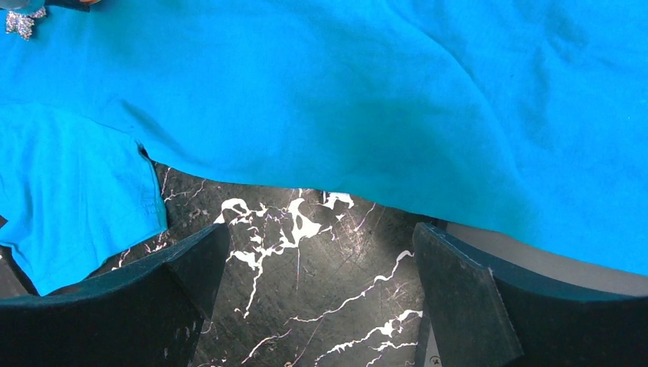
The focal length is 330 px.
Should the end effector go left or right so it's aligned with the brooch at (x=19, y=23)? The brooch at (x=19, y=23)? left.
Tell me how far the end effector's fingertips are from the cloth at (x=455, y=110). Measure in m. roughly 0.104 meters
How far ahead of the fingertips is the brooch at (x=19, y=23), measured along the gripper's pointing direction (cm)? 17.7 centimeters ahead.
